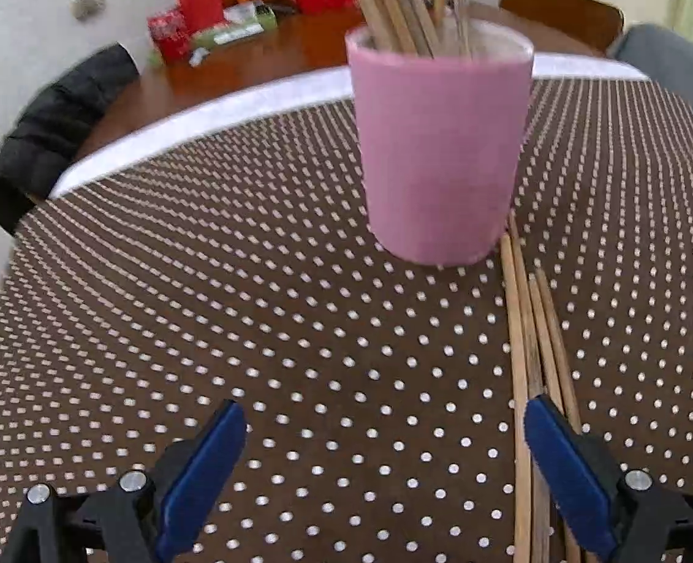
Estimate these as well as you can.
Can you see whether the surface at (225, 383) or the surface at (249, 102) is farther from the camera?
(A) the surface at (225, 383)
(B) the surface at (249, 102)
B
Depth check: which is nearer the camera, the surface at (121, 40) or the surface at (453, 24)?
(A) the surface at (453, 24)
(B) the surface at (121, 40)
A
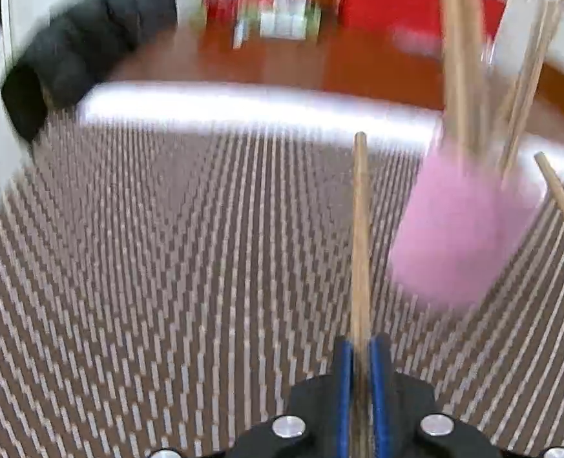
Can you see whether the surface at (540, 338) or the surface at (338, 381) is farther from the camera?
(A) the surface at (540, 338)
(B) the surface at (338, 381)
A
Depth check: which is nearer the camera, the surface at (163, 148) or the surface at (470, 307)?
(A) the surface at (163, 148)
(B) the surface at (470, 307)
B
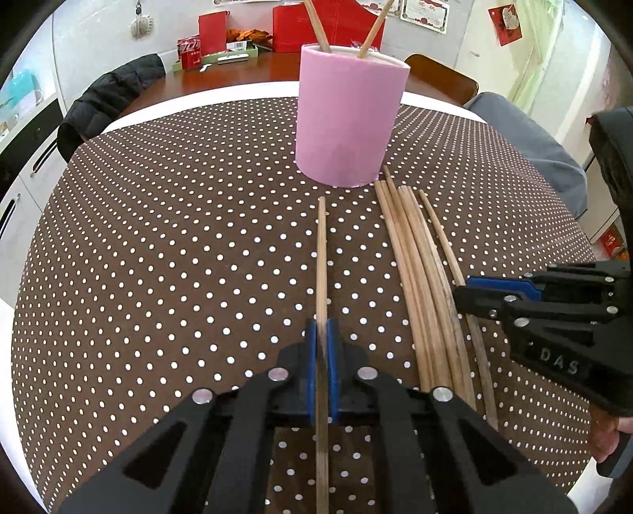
Can you see whether the surface at (292, 403) or the surface at (292, 91) is farther from the camera?
(A) the surface at (292, 403)
(B) the surface at (292, 91)
B
Depth check: which is nearer the camera, the surface at (136, 294) or the surface at (241, 407)?
(A) the surface at (136, 294)
(B) the surface at (241, 407)
B
